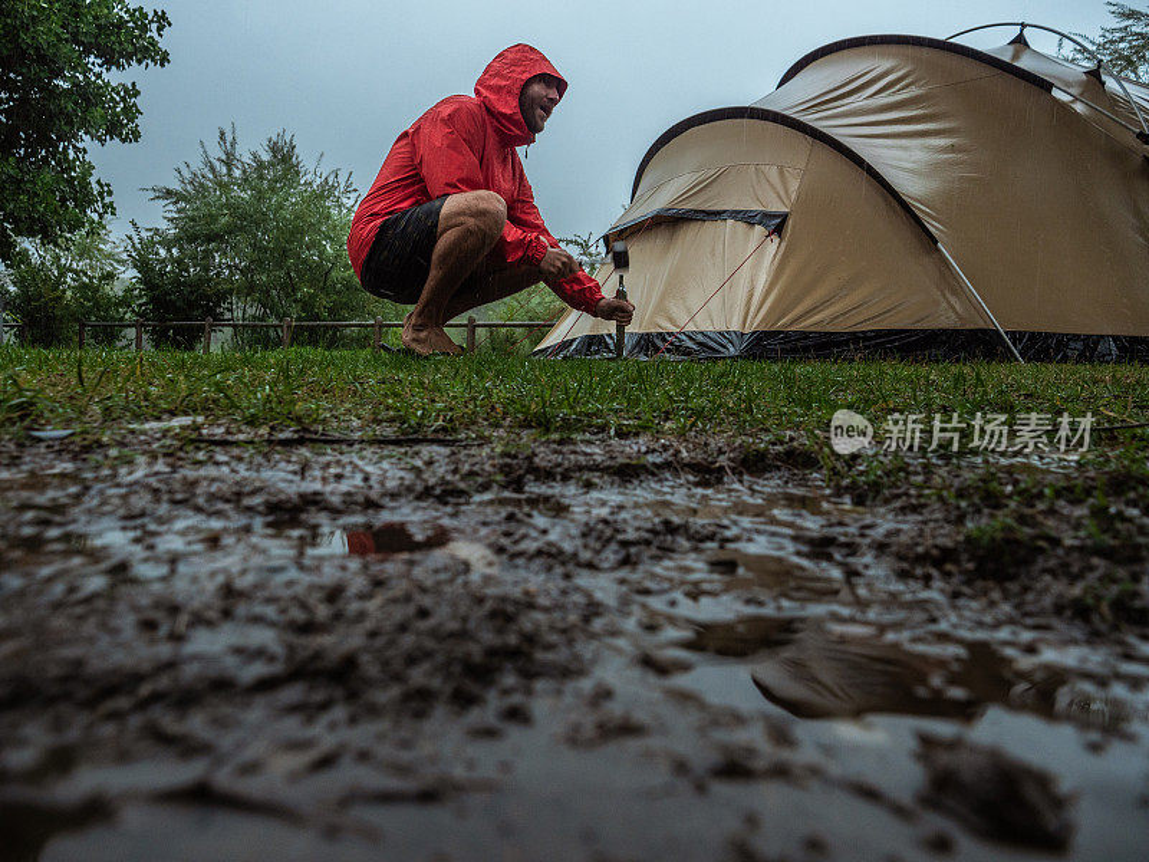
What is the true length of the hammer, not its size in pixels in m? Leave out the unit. 0.41
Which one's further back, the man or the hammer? hammer
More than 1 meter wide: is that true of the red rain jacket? no
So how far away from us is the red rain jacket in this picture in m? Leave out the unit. 2.65
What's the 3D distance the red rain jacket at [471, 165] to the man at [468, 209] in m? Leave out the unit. 0.18
